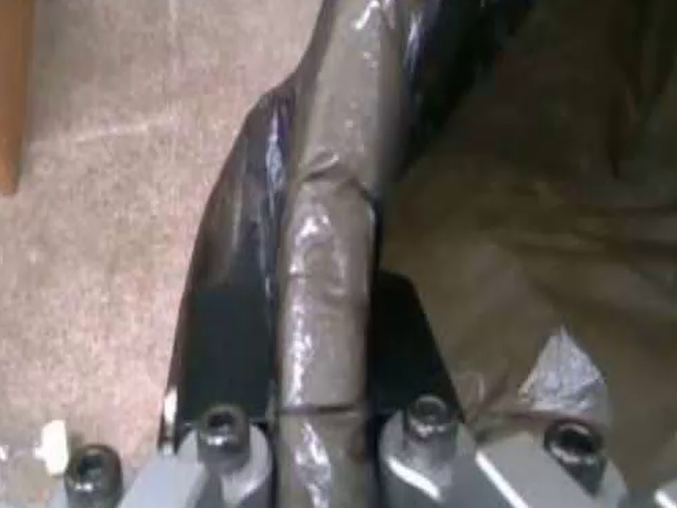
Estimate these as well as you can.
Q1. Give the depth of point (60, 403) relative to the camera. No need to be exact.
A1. roughly 60 centimeters

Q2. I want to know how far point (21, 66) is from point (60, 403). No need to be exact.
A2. roughly 39 centimeters

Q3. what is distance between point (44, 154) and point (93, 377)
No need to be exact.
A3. roughly 26 centimeters

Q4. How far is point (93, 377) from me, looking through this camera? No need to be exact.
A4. roughly 61 centimeters

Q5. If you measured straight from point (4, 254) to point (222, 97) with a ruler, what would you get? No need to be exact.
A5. roughly 29 centimeters

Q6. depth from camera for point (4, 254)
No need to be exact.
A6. roughly 68 centimeters

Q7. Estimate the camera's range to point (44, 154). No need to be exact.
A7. roughly 76 centimeters

